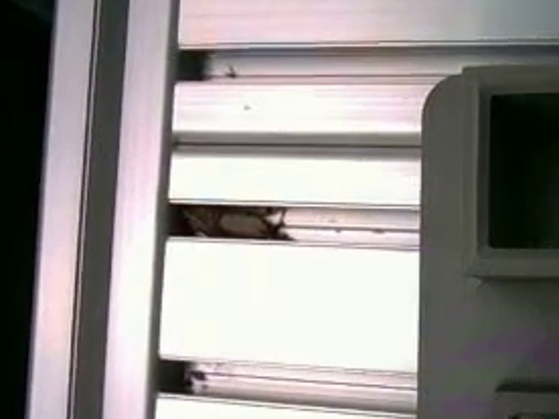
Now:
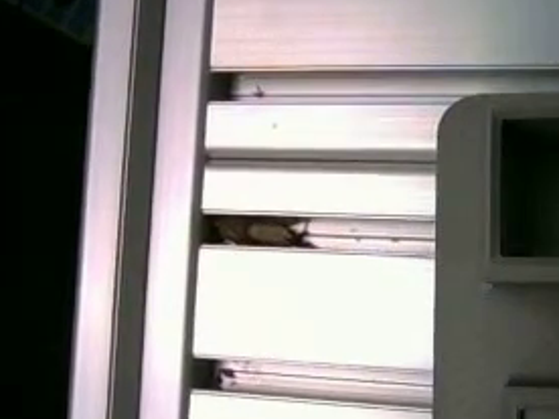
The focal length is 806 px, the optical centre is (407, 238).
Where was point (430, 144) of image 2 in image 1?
[415, 127]
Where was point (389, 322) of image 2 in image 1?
[371, 321]
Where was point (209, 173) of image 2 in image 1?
[177, 159]
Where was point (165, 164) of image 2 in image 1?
[129, 150]
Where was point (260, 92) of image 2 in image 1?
[232, 72]
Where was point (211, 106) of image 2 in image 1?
[179, 87]
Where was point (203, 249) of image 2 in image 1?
[171, 242]
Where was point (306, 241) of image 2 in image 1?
[282, 233]
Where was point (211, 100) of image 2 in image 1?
[179, 80]
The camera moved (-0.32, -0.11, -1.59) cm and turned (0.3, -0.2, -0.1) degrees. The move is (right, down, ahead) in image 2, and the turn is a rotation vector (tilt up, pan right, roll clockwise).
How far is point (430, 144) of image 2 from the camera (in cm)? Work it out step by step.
Same point in image 1: (415, 127)
Lens distortion: small
Without the rotation = (415, 127) rotated by (-0.3, 0.2, 0.1) degrees = (418, 131)
Parallax in y = 131 − 144 = -13 px
Pixels from centre = 131 − 238 = -107 px
Depth = (focal length × move down − pixels from centre × move ahead) / parallax = (806 × (-0.11) − (-107) × (-1.59)) / (-13) = (-88.66 − 170.13) / (-13) = -258.79 / (-13) = 19.9 cm
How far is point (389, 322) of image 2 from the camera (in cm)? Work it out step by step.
Same point in image 1: (371, 321)
Lens distortion: small
Without the rotation = (371, 321) rotated by (-0.3, 0.2, 0.1) degrees = (374, 325)
Parallax in x = 374 − 389 = -15 px
Pixels from centre = 374 − 407 = -33 px
Depth = (focal length × move right − pixels from centre × move ahead) / parallax = (806 × (-0.32) − (-33) × (-1.59)) / (-15) = (-257.92 − 52.47) / (-15) = -310.39 / (-15) = 20.7 cm
